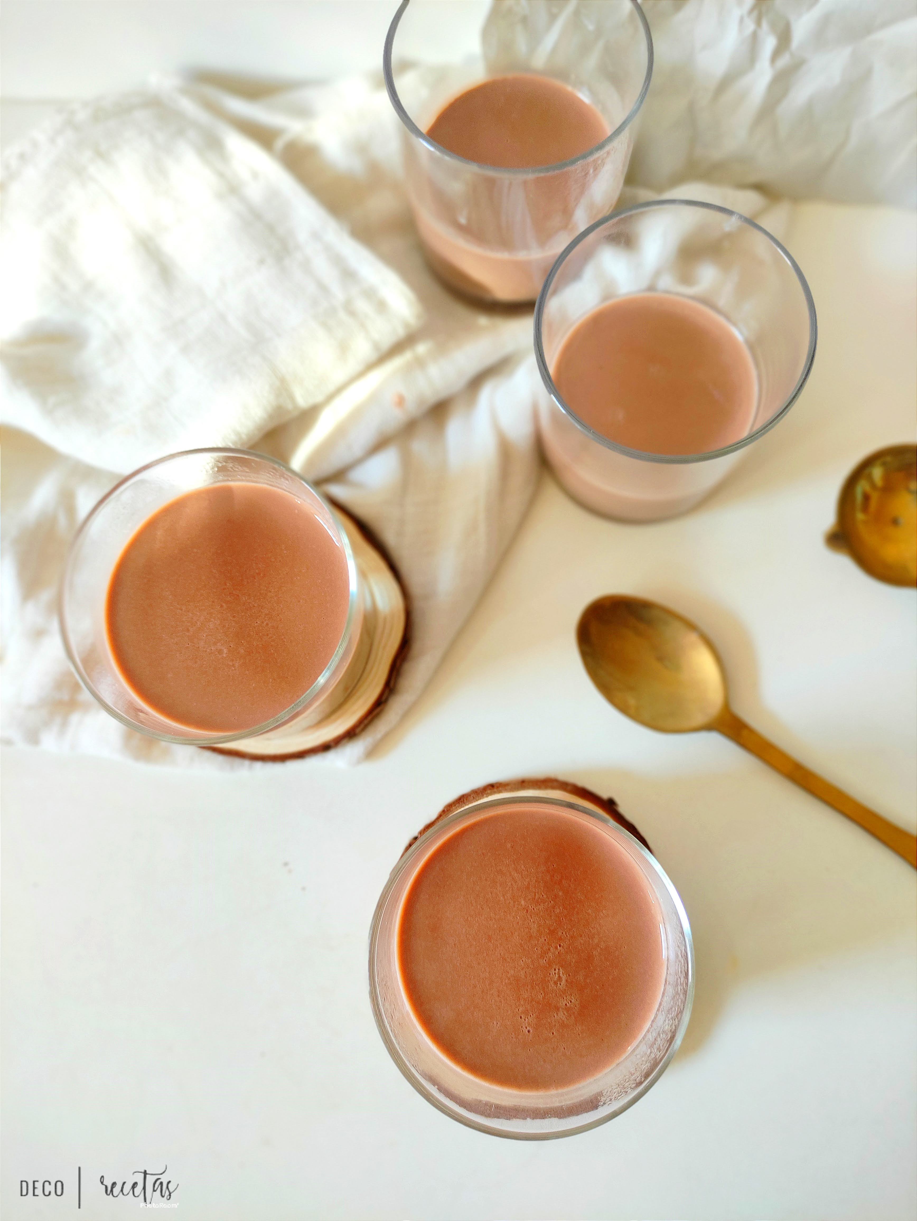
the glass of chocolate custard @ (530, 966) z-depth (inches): 11.8
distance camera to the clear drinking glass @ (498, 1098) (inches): 11.7
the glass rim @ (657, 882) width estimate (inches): 3.3
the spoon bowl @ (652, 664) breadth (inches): 1.3
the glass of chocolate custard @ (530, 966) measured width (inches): 3.2
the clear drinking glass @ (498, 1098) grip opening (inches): 3.3
